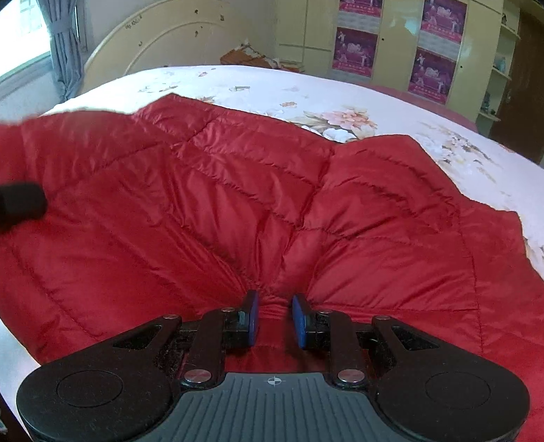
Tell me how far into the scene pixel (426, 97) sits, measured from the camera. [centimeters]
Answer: 176.0cm, roughly.
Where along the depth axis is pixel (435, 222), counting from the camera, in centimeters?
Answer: Roughly 17.6cm.
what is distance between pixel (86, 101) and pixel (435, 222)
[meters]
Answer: Around 0.730m, point to point.
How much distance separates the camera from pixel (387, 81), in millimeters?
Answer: Its depth is about 1853mm.
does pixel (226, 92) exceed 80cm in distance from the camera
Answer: no
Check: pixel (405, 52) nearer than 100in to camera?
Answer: yes
